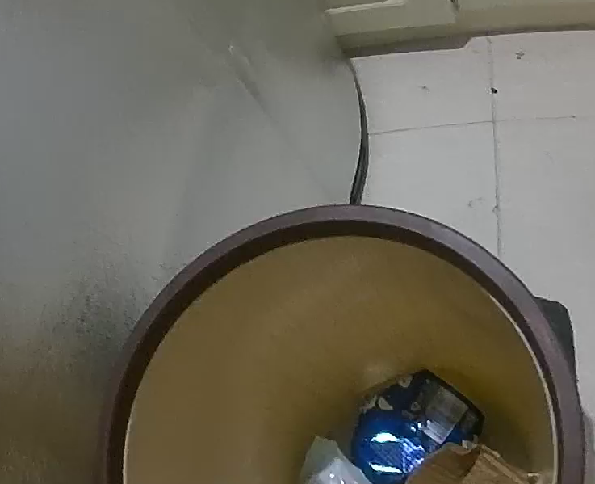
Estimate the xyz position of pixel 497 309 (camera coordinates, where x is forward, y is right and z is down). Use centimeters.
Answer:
(26.6, 9.2, 3.0)

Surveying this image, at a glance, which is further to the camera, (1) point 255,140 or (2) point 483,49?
(2) point 483,49

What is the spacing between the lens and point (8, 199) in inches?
13.85

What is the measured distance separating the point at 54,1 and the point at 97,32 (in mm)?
51

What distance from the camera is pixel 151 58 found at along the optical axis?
498 millimetres

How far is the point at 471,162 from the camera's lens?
879mm

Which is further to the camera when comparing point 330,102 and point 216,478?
point 330,102

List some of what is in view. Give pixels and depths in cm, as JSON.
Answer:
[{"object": "blue wrapper", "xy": [410, 427], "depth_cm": 43.7}]

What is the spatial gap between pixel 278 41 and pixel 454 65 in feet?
1.25

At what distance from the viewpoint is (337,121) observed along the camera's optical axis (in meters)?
0.87

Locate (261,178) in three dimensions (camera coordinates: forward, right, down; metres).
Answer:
(0.663, -0.040, -0.071)

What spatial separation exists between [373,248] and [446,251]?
4.6cm

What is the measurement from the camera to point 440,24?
97.0 cm

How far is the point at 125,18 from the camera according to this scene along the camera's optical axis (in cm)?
47.0

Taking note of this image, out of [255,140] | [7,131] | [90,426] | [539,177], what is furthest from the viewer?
[539,177]

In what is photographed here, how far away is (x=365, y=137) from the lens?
967 mm

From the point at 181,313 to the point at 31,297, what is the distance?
116 millimetres

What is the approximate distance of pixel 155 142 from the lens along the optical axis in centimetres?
49.9
